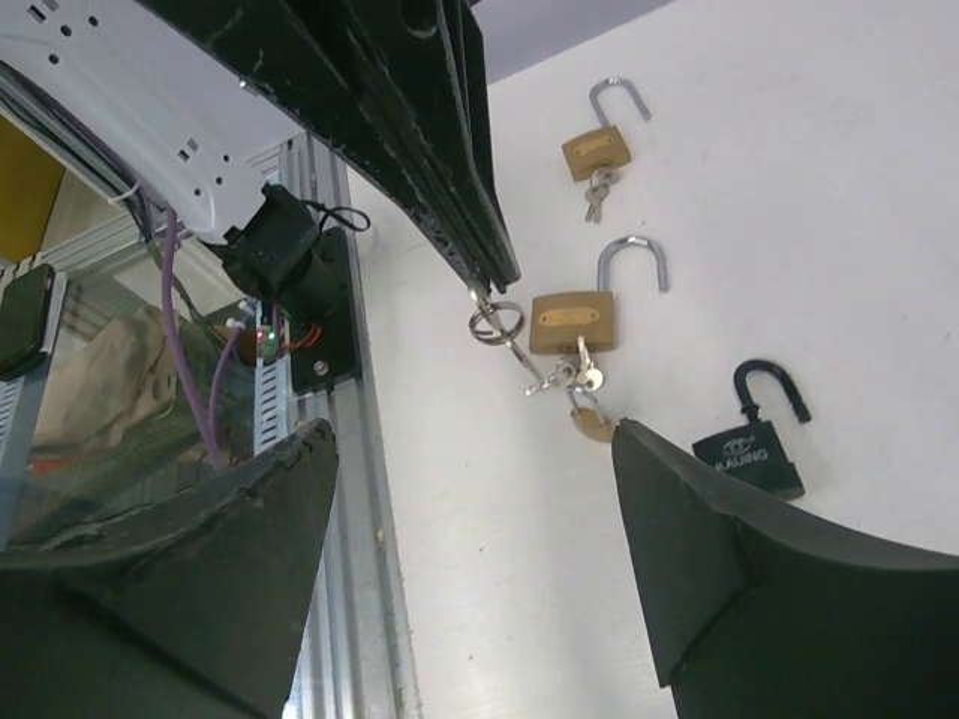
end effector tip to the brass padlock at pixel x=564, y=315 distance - 33.2 cm
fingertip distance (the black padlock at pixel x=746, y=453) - 27.6 cm
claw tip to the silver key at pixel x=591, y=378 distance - 31.3 cm
